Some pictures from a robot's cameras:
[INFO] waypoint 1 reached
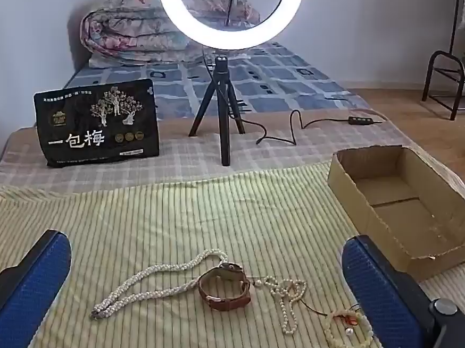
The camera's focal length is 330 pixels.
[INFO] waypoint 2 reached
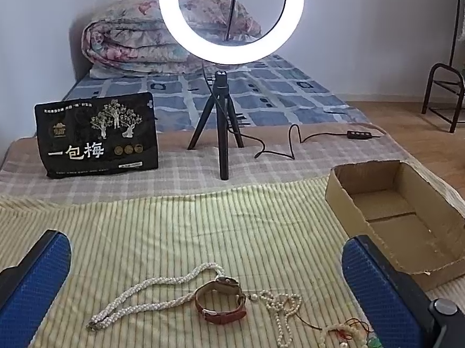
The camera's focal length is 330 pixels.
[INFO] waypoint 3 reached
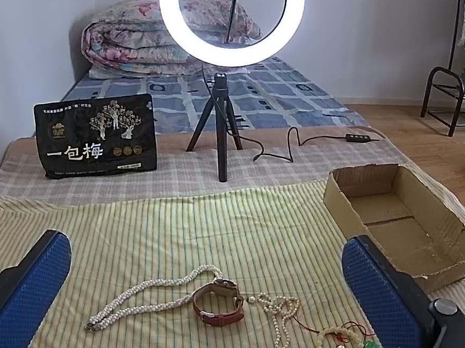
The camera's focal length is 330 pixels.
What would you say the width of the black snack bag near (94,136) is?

Just about 150 mm.

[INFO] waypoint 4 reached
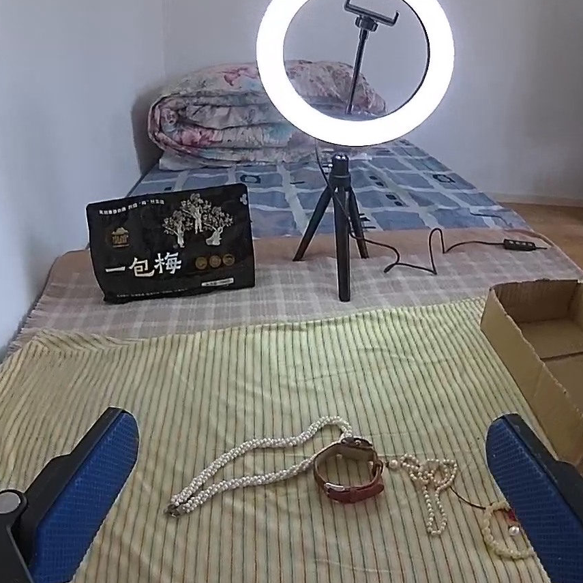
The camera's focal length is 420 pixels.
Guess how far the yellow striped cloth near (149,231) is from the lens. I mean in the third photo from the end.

Around 478 mm.

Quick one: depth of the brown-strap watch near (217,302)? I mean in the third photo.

The depth is 370 mm.

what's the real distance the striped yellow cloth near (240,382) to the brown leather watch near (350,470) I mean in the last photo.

Best guess: 156 mm.

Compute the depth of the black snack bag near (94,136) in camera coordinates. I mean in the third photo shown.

The black snack bag near (94,136) sits about 602 mm away.

